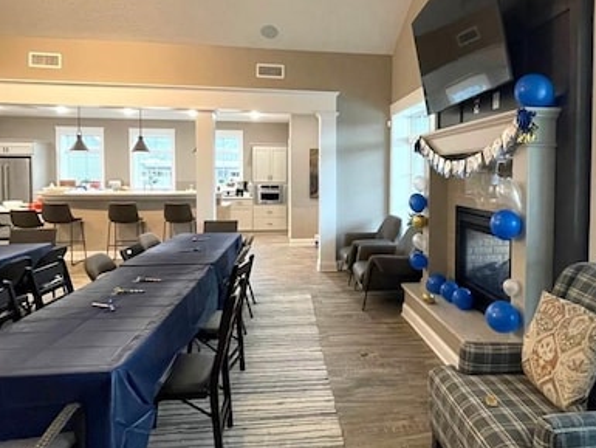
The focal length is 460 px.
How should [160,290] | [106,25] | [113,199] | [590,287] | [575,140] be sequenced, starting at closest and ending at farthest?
[590,287], [575,140], [160,290], [106,25], [113,199]

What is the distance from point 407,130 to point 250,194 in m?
5.01

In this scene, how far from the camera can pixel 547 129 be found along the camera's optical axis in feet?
8.49

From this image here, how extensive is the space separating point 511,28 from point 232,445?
10.5 feet

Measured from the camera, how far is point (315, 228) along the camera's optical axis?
9.43 metres

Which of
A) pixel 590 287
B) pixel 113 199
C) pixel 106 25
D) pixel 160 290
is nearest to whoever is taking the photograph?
pixel 590 287

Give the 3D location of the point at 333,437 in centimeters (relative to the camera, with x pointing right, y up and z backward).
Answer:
(21, -118, -264)

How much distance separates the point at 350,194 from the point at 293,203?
2.57 metres

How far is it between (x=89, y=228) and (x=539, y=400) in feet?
24.4

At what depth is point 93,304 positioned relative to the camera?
273 cm

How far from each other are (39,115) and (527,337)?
1074 cm

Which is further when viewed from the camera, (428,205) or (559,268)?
(428,205)

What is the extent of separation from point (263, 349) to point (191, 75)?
432 cm

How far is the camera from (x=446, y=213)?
4424 millimetres

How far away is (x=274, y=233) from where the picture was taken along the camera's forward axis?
10.5 metres

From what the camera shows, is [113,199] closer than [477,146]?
No

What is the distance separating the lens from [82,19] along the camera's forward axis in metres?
6.11

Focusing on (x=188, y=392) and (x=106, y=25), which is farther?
(x=106, y=25)

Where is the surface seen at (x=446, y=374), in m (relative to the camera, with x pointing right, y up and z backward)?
(0.74, -0.73, -2.24)

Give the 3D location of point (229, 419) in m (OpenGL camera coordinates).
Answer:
(-0.38, -1.11, -2.81)

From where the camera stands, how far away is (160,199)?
7898 millimetres

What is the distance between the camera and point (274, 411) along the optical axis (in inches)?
116

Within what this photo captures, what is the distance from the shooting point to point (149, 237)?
5225mm
